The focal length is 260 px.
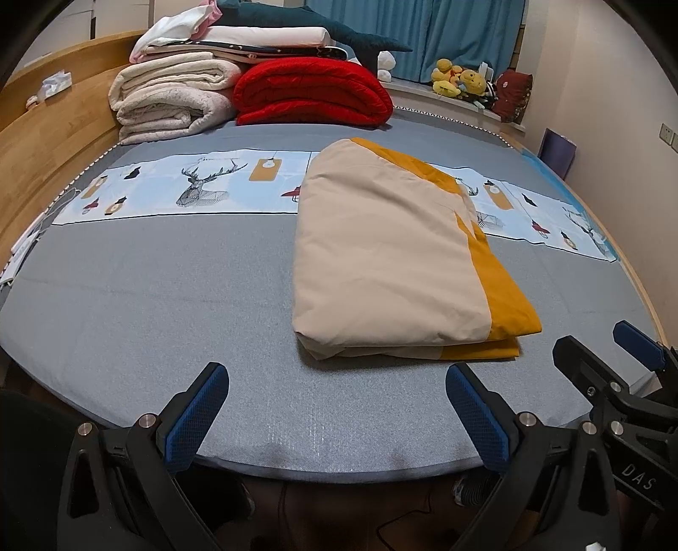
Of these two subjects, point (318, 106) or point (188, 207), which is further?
point (318, 106)

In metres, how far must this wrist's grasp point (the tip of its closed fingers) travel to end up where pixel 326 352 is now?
0.092

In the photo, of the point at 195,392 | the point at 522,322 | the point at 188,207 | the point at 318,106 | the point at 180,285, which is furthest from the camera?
the point at 318,106

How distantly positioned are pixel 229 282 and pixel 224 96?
0.843 metres

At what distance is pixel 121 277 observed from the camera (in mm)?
304

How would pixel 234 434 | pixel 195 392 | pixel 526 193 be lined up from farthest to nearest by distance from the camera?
pixel 526 193
pixel 234 434
pixel 195 392

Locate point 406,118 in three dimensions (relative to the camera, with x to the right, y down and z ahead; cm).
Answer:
(32.7, -80.1, 99.9)

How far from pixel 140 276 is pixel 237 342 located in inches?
8.36

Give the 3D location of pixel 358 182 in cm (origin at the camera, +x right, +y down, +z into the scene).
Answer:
(2.8, -13.9, 31.9)

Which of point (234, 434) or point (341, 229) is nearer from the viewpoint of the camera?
point (234, 434)

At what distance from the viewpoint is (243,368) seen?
9.41 inches

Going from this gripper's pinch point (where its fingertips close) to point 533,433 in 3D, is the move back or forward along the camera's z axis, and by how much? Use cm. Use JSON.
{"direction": "back", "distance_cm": 7.7}

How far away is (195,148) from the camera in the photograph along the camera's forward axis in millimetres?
630

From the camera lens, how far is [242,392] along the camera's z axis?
0.222 m

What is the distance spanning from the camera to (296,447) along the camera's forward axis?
0.196 meters

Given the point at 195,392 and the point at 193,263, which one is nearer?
the point at 195,392

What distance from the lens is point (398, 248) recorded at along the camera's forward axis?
10.44 inches

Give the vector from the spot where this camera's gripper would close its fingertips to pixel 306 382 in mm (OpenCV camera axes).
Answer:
(-30, 56, 106)

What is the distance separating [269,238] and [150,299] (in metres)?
0.193

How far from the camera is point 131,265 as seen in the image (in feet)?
1.053

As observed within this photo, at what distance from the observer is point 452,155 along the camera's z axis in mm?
724

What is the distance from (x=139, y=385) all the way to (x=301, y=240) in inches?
9.55

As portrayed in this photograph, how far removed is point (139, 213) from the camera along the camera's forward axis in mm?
409

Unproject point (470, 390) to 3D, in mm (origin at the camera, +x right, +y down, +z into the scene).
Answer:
(51, 39, 84)

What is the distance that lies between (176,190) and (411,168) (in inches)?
19.16

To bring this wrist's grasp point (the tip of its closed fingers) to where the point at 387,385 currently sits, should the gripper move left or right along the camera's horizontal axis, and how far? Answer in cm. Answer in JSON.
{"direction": "right", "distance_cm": 5.1}

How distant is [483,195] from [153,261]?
0.726 metres
